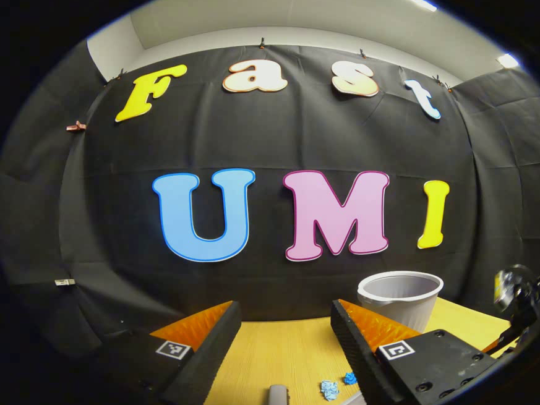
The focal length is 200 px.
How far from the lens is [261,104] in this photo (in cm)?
57.8

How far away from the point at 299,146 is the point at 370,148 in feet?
0.799

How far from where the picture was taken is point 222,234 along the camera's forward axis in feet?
1.883

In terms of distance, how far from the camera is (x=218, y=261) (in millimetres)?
590

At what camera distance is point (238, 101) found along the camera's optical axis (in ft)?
1.905

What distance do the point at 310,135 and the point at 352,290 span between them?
0.615 m

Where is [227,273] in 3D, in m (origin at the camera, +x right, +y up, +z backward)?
(-0.144, -0.261, -0.599)

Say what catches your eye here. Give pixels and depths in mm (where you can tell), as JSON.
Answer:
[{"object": "scraps", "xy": [329, 389]}, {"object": "broom", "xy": [278, 404]}, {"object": "bin", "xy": [399, 294]}, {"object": "desktop", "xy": [287, 352], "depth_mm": 422}]

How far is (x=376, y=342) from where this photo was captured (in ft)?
0.218

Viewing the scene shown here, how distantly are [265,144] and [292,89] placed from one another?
0.841 ft

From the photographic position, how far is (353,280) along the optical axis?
0.590 metres

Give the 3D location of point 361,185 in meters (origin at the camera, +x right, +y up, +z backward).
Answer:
(0.288, 0.066, -0.577)

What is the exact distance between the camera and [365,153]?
57.5 centimetres

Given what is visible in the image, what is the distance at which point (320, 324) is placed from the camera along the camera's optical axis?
565 mm

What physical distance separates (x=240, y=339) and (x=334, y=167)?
70.7 cm
